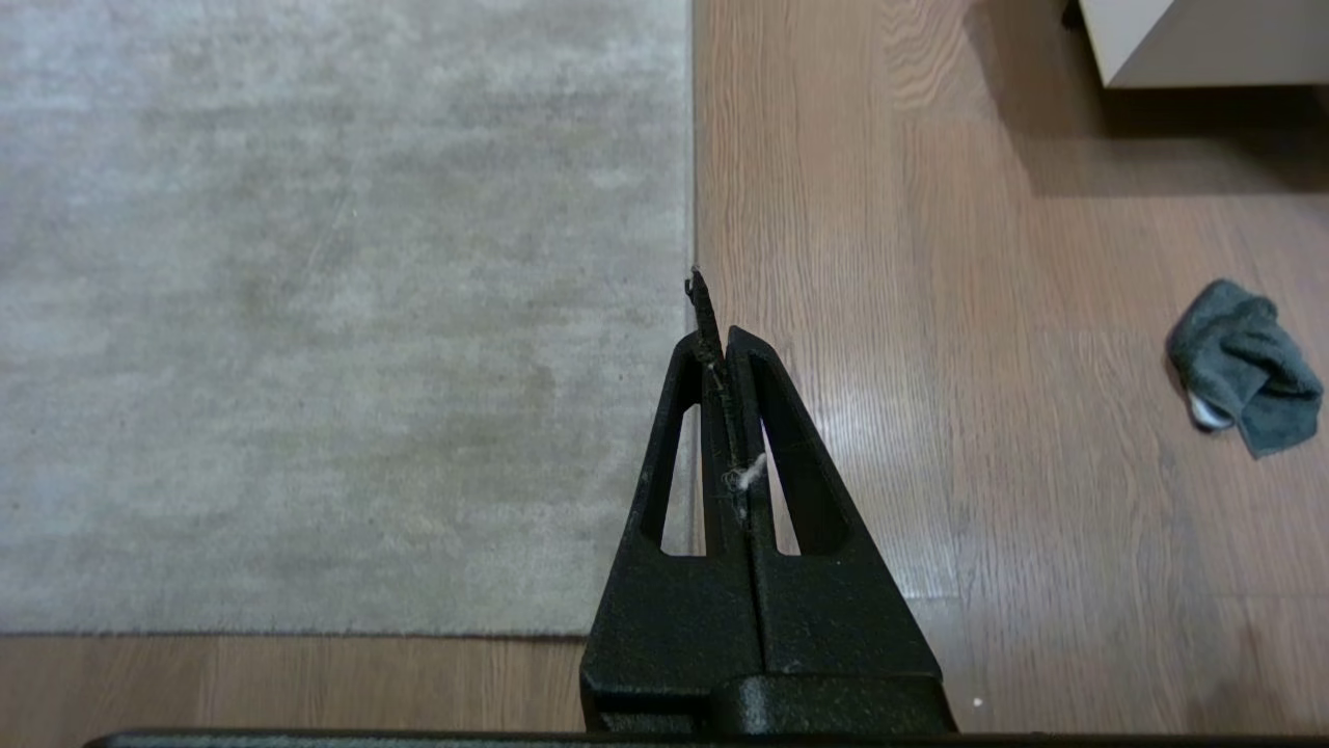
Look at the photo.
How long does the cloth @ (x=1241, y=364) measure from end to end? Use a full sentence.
The true length of the cloth @ (x=1241, y=364), not its pixel size, is 186 millimetres.
